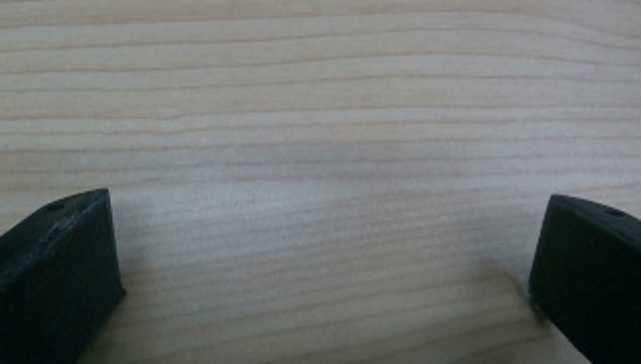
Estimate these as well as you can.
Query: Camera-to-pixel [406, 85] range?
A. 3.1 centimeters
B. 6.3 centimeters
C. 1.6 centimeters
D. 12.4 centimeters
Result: D
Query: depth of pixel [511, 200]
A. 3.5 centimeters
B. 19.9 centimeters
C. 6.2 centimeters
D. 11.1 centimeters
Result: D
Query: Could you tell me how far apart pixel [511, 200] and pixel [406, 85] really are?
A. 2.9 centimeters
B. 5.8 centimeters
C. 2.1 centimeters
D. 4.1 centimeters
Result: D
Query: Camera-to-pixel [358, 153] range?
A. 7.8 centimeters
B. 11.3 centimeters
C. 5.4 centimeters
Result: B
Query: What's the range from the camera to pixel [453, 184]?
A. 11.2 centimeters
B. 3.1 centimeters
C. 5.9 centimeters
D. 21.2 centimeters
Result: A
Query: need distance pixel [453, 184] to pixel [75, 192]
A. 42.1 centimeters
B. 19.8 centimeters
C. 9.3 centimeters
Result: C
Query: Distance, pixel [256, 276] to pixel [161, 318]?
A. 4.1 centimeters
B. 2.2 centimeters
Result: B
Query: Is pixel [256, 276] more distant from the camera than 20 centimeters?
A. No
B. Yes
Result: A
